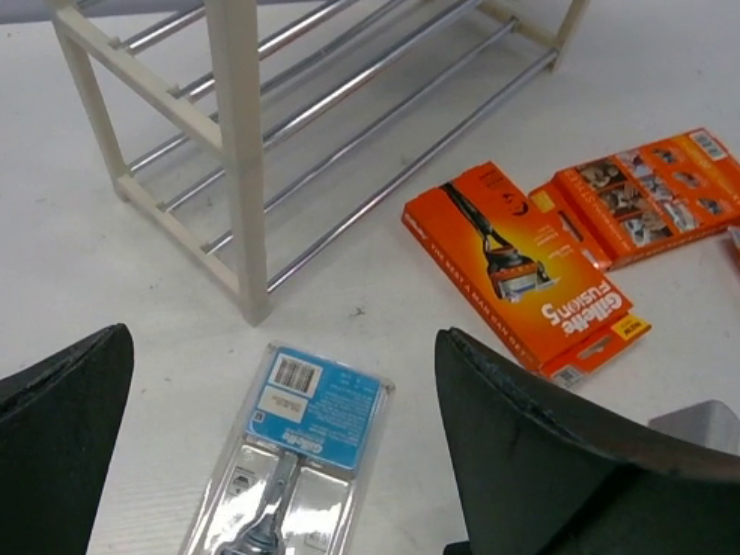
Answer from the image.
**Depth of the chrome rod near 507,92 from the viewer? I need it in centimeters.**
About 60.9 centimeters

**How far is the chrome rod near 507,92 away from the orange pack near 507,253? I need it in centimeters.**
About 21.4 centimeters

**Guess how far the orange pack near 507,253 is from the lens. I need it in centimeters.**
About 48.5 centimeters

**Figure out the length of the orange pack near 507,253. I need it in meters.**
About 0.192 meters

